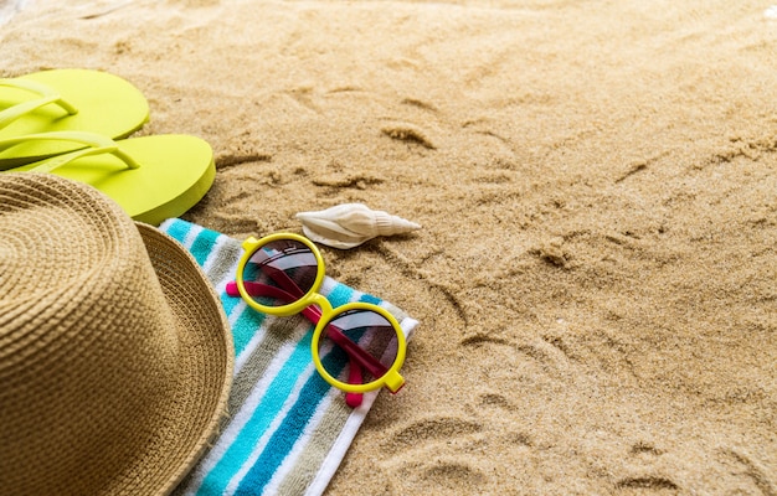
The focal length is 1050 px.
Estimate how far from the lens the white seashell at (351, 225) is.
Answer: 71.8 centimetres from the camera.
Nearer to camera: the green flip flop at (132, 169), or the yellow sunglasses at (338, 330)?
Answer: The yellow sunglasses is nearer.
What is the distance between the camera and the round sunglass lens at (358, 346)?
Answer: I'd estimate 64.2 centimetres.
How long would a straight line from the yellow sunglasses at (338, 330) to the green flip flop at (132, 169) be?
Answer: roughly 22.4 centimetres
how far between the white seashell at (351, 225) and the round sunglass lens at (358, 346)
Answer: They're about 10.8 centimetres apart.
How far into the scene is the surface at (163, 122), counting from the camera?
Answer: Somewhere near 84.1 centimetres.
From this vantage point, how far off is the surface at (96, 82)?
Answer: That's 85.5 centimetres.
What's the distance from my viewpoint to the surface at (737, 1)?
Answer: That's 92.4 centimetres.
